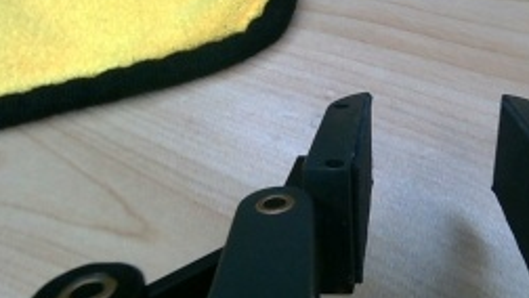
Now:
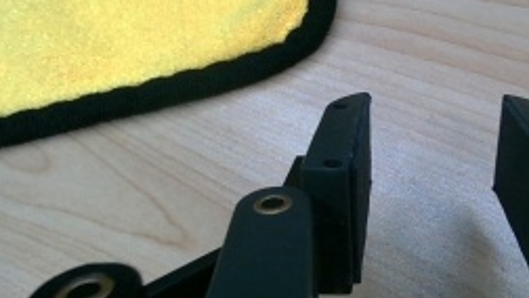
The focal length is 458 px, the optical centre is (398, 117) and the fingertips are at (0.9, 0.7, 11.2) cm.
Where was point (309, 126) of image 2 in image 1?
[272, 116]
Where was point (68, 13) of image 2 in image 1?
[16, 3]
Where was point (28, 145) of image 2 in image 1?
out of view
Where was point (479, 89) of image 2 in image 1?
[440, 75]
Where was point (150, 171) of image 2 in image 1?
[107, 163]
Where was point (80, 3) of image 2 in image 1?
out of view
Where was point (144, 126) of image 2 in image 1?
[99, 118]
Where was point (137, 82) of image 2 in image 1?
[93, 74]
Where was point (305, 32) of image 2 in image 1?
[267, 22]
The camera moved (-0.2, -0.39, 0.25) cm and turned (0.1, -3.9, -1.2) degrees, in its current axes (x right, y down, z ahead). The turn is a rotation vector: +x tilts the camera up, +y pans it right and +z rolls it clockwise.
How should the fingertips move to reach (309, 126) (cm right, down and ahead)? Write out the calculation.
Same point in image 1: (272, 116)
Lens distortion: small, but the shift is too small to rely on once the turn is undone
Estimated depth ≈ 13.5 cm
Right of the camera = (x − centre x) × depth / focal length = (309 − 398) × 13.5 / 458 = -2.6 cm
Down from the camera = (y − centre y) × depth / focal length = (126 − 117) × 13.5 / 458 = 0.3 cm
Offset = (right, down, depth) − fingertips = (-2.6, 0.3, 13.5) − (0.9, 0.7, 11.2) = (-3.5, -0.4, 2.3) cm
Would closing now pinch that exact spot? no
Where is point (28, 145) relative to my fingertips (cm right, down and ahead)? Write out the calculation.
Same point in image 1: out of view, so can't triangulate
Estimated depth ≈ 13.0 cm
Right of the camera = (x − centre x) × depth / focal length = (28 − 398) × 13.0 / 458 = -10.5 cm
Down from the camera = (y − centre y) × depth / focal length = (145 − 117) × 13.0 / 458 = 0.8 cm
Offset = (right, down, depth) − fingertips = (-10.5, 0.8, 13.0) − (0.9, 0.7, 11.2) = (-11.4, 0.1, 1.8) cm
Would closing now pinch that exact spot? no
